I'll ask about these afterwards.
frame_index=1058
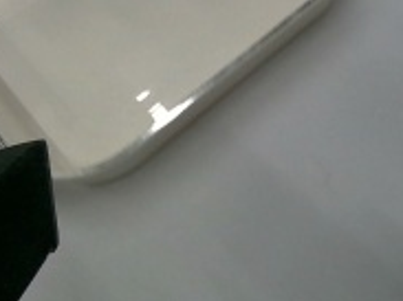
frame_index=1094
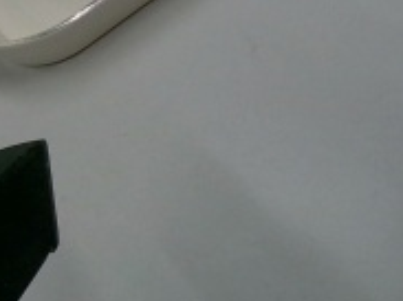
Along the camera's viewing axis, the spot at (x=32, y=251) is 0.086 meters out.
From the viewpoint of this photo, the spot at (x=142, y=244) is 0.131 meters away.
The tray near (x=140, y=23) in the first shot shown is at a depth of 0.206 meters.
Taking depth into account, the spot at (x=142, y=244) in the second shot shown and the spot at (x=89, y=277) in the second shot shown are 0.016 meters apart.
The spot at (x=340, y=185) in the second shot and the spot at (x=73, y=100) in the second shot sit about 0.094 meters from each other.
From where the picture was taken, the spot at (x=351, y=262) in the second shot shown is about 0.115 meters away.
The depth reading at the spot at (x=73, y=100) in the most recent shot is 0.166 meters.
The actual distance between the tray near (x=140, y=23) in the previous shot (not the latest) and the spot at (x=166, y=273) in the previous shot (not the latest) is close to 0.111 meters.
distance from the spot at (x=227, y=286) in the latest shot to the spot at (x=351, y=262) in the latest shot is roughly 0.031 meters
